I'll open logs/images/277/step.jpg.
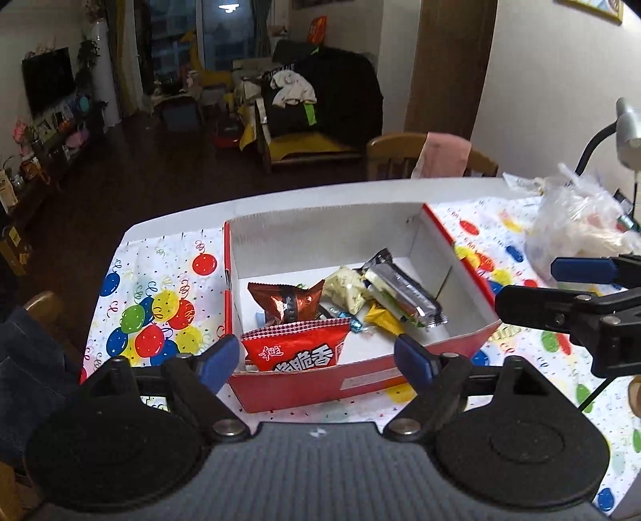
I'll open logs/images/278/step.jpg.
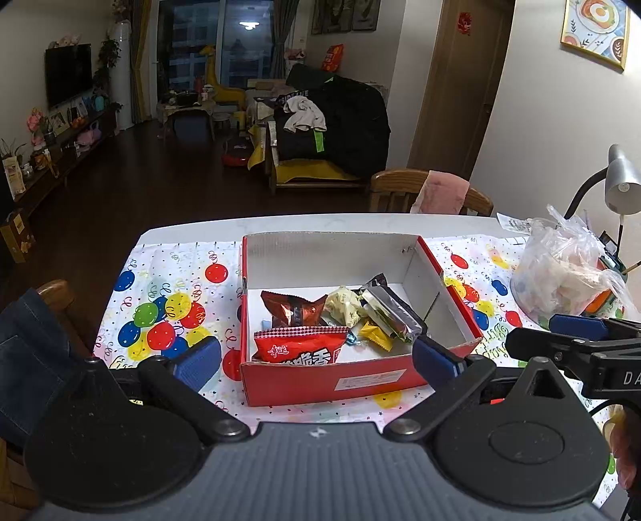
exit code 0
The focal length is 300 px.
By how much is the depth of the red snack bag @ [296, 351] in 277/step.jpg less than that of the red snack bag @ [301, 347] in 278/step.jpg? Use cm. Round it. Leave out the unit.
4
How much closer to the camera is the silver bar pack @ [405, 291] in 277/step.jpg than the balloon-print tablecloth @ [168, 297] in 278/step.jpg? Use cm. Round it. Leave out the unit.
10
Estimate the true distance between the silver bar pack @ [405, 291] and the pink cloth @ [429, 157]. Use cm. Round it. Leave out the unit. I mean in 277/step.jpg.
67
